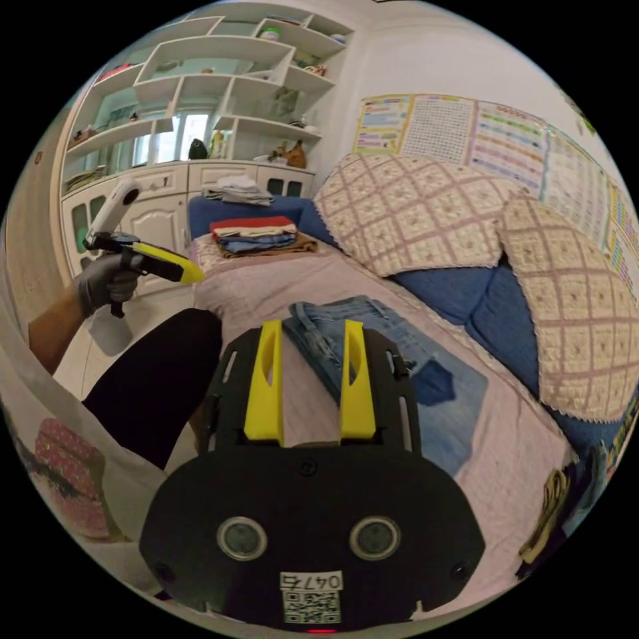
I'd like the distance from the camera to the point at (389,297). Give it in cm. ~63 cm.
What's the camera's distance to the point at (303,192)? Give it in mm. ~1435 mm.
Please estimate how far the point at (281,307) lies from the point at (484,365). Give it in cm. ~63 cm.
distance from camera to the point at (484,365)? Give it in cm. ~44 cm.
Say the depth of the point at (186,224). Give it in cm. ~104 cm.
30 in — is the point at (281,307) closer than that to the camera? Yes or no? Yes.
